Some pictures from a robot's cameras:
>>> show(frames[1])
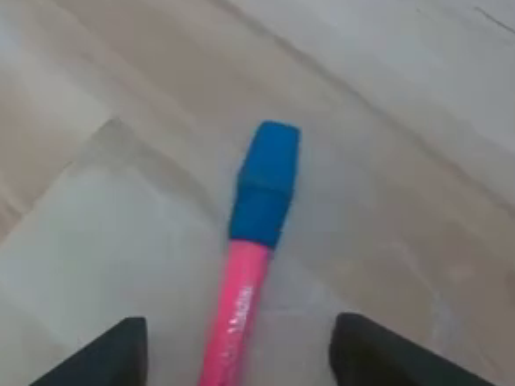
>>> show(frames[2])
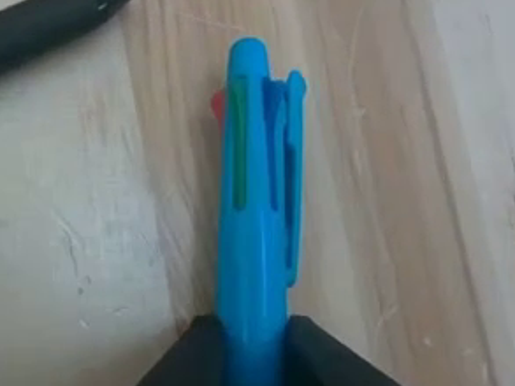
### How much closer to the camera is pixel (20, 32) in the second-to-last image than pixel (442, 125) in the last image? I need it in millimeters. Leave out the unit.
40

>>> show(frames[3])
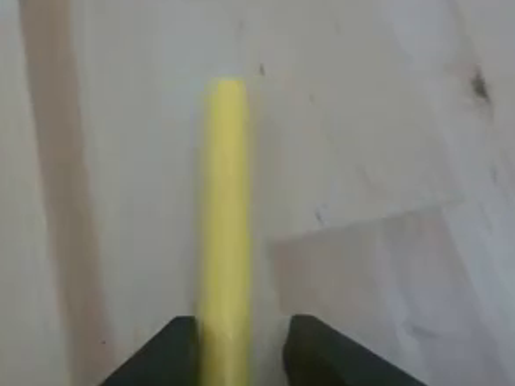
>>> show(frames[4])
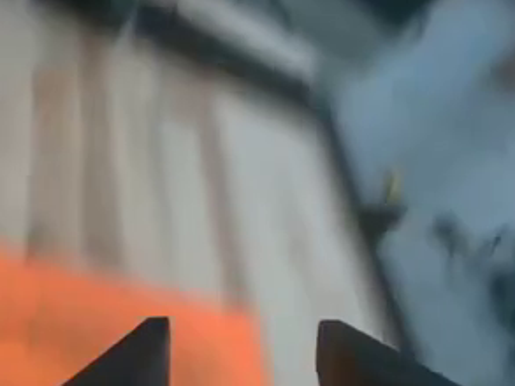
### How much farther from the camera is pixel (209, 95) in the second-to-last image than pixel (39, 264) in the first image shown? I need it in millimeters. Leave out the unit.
24

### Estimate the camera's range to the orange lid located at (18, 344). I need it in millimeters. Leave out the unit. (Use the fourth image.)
319

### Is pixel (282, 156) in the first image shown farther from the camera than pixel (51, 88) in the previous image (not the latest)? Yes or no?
no

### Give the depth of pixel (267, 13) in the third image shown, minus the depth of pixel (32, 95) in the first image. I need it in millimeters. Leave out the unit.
30

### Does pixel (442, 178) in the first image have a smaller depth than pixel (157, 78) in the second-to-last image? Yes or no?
yes

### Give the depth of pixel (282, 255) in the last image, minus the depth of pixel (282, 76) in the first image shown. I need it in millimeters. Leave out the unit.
430

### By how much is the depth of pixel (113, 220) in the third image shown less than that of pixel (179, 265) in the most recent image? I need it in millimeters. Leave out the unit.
328

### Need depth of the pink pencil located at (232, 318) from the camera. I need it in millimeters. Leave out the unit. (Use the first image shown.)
102

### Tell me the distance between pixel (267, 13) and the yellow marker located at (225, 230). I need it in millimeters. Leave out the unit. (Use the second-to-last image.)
58

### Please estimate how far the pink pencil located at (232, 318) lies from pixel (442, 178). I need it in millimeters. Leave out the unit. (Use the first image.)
46

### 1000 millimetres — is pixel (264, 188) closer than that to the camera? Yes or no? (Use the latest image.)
yes

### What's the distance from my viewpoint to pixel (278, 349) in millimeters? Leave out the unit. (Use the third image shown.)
110

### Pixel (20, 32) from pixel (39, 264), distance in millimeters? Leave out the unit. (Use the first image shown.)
48

